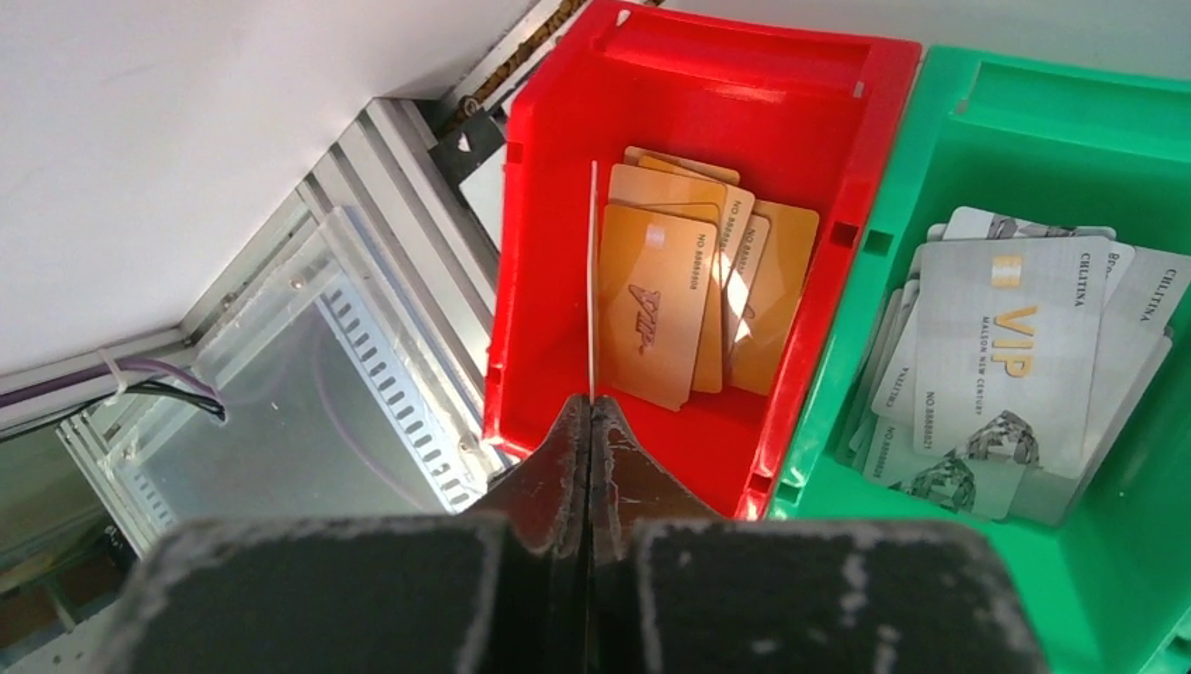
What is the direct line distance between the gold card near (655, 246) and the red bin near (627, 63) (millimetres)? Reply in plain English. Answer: distance from the gold card near (655, 246) to the red bin near (627, 63) is roughly 78 millimetres
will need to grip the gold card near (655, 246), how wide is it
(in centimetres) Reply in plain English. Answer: Width-wise, the gold card near (655, 246) comes in at 5.1 centimetres.
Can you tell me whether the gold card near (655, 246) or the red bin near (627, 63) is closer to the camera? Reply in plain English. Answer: In this photo, of the gold card near (655, 246) and the red bin near (627, 63), the one closer to the camera is the red bin.
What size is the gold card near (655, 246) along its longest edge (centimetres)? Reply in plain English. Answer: Judging from the image, the gold card near (655, 246) is about 8.9 centimetres long.
